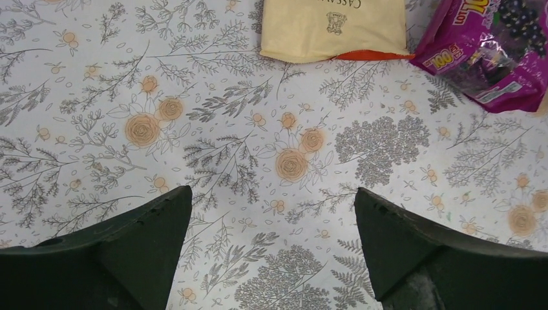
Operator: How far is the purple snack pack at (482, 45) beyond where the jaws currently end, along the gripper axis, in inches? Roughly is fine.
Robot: 8
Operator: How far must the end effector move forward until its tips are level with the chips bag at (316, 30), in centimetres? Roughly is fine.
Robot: 26
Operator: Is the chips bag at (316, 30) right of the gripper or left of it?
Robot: right
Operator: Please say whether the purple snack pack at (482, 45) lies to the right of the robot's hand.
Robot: Yes
